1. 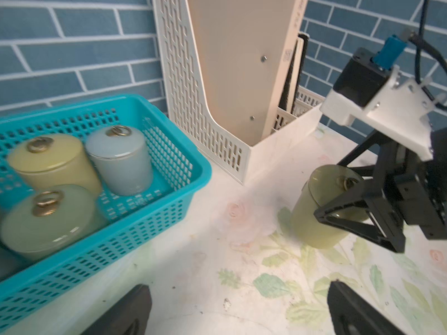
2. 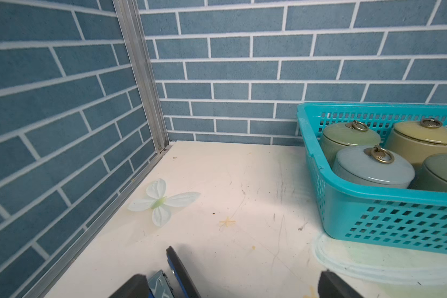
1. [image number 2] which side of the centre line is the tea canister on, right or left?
Right.
